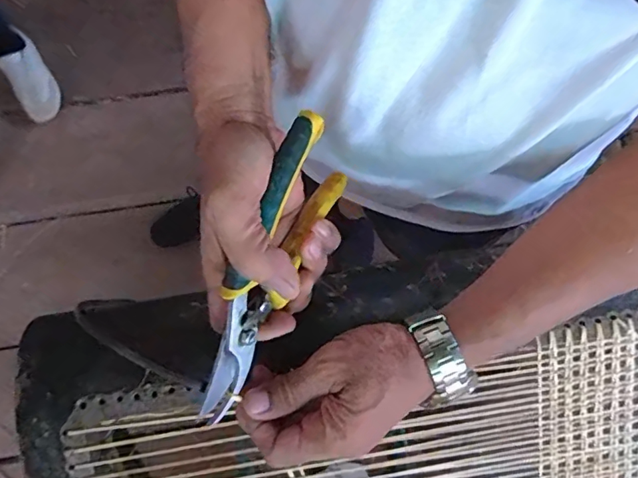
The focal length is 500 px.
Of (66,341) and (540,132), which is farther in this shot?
(66,341)

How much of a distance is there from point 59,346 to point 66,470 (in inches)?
3.53

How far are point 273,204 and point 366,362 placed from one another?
0.375ft

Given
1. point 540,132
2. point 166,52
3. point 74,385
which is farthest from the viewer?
point 166,52

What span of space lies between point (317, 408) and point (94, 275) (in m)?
1.080

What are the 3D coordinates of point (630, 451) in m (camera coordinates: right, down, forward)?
(0.260, 0.178, 0.421)

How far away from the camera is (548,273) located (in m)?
0.309

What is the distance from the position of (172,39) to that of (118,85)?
19.5cm

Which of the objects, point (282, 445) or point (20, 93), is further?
point (20, 93)

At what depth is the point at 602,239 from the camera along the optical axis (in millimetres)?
302

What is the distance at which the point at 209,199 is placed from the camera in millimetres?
265

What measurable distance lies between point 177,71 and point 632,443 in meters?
1.305

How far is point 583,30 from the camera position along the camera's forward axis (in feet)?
0.802

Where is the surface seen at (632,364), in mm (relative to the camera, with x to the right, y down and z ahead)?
(249, 100, 399)

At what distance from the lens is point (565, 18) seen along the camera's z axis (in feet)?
0.784

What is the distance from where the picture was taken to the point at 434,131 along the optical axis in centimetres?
31.6

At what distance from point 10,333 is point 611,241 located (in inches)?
51.59

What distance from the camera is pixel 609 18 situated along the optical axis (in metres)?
0.236

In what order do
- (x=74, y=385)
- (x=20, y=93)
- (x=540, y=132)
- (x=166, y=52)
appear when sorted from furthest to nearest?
(x=166, y=52) → (x=20, y=93) → (x=74, y=385) → (x=540, y=132)

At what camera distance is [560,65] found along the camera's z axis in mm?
265

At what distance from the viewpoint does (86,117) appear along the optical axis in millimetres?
1315

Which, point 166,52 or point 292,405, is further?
point 166,52

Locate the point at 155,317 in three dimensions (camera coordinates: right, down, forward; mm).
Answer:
(-130, 62, 400)
